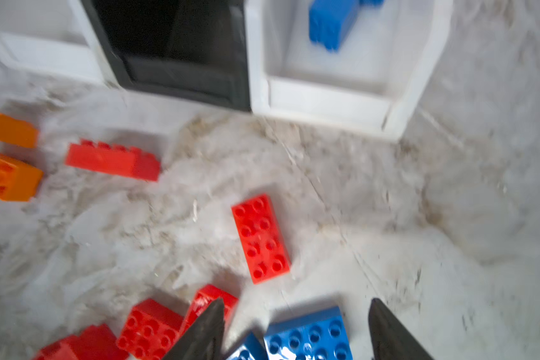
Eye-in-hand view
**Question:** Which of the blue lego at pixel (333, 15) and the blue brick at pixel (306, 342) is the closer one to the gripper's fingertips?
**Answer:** The blue brick.

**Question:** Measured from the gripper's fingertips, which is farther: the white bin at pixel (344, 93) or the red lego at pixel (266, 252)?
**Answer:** The white bin.

